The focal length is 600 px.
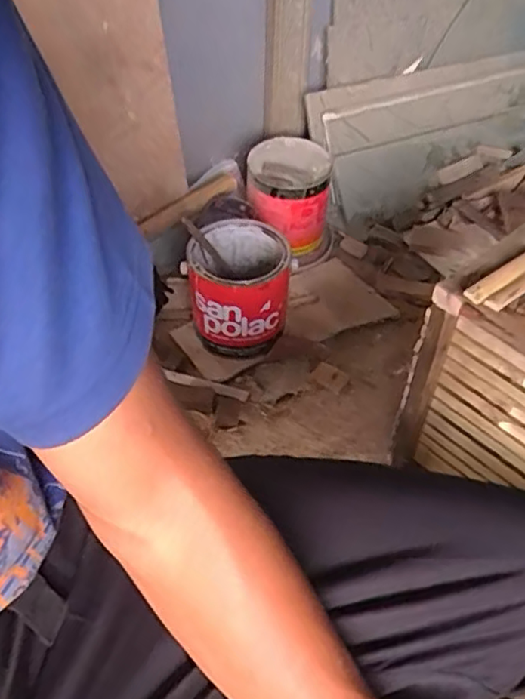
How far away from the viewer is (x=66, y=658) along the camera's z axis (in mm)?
369

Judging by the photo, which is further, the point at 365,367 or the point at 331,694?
the point at 365,367

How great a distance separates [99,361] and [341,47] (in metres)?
1.092

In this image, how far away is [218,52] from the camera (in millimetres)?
1093

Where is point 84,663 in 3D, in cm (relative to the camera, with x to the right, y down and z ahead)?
(-10.8, 19.1, 36.8)

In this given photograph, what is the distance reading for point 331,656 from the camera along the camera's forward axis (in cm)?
31.1

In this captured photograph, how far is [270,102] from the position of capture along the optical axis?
114.1 cm

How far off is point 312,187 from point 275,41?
0.929 feet

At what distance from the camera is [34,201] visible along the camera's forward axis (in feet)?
0.694

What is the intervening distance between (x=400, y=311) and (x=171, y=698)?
79.7cm

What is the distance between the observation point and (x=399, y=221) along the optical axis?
121.9 centimetres

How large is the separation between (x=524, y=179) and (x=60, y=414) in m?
1.290

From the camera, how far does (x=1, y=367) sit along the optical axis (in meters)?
0.226

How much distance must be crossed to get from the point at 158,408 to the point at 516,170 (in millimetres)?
1223

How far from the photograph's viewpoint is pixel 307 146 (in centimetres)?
109.4

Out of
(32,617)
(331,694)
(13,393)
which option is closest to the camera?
(13,393)

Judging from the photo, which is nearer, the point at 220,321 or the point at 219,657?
the point at 219,657

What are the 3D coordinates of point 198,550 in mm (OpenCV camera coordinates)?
(-31, 97, 290)

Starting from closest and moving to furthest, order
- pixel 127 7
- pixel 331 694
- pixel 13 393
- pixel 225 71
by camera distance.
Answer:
pixel 13 393 → pixel 331 694 → pixel 127 7 → pixel 225 71

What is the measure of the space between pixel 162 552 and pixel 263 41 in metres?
1.025

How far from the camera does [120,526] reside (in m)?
0.284

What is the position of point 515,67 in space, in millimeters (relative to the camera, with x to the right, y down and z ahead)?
(534, -596, 1273)

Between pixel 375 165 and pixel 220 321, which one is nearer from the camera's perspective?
pixel 220 321
